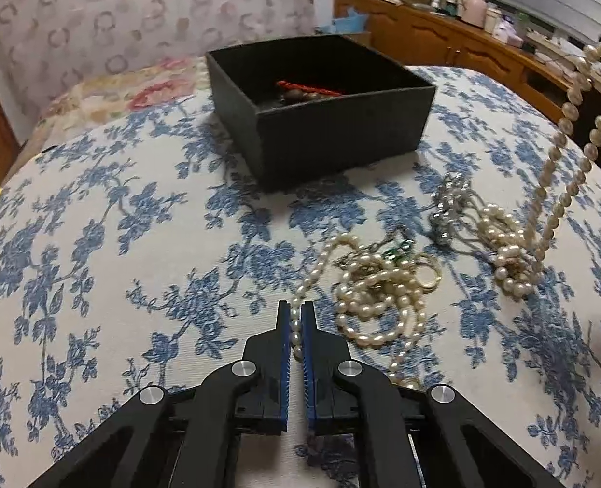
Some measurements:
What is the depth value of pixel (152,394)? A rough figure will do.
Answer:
Approx. 7 centimetres
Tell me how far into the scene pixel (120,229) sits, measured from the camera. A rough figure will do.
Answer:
Approx. 16 centimetres
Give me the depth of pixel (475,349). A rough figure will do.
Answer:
Approx. 12 centimetres
